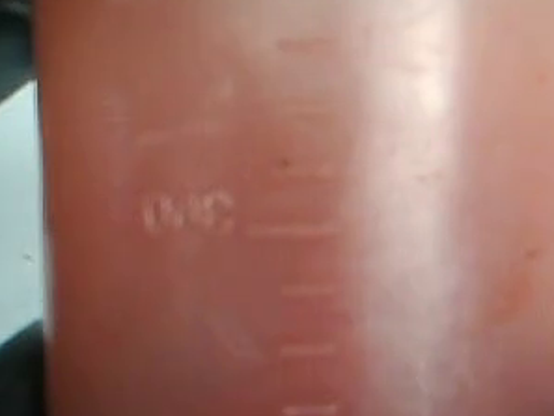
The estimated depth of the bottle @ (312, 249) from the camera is 8 centimeters.
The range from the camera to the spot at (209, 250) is 8 centimeters.
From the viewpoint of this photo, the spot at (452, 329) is 9 centimeters away.
